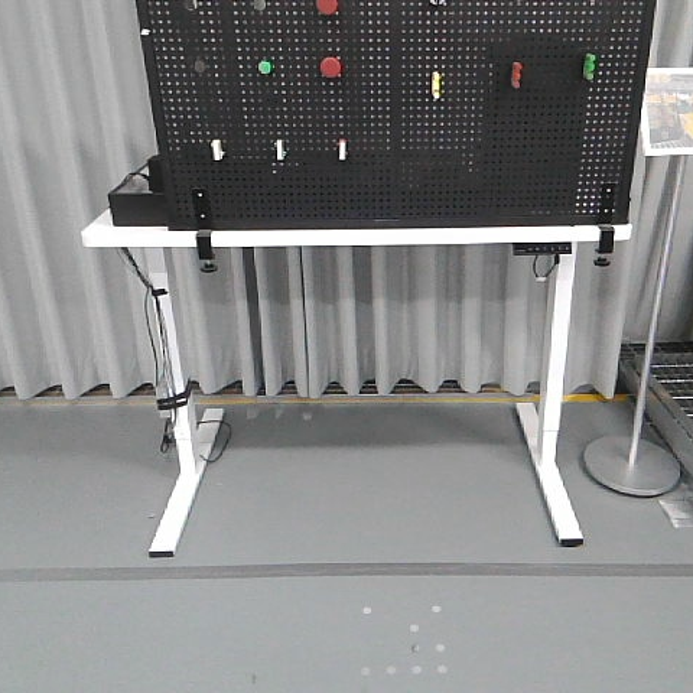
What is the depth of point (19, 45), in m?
2.035
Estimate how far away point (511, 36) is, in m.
1.388
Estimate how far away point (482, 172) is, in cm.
148.9
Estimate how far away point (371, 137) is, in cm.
144.6
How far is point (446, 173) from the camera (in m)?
1.504
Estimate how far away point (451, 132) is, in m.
1.437
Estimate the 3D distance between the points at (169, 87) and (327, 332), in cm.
117.1
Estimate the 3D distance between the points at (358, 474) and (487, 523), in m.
0.411
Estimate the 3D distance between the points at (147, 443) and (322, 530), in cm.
73.2
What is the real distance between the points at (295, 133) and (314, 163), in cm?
7.2
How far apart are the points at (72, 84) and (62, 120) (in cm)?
15.5
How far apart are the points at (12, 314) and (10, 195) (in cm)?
39.3
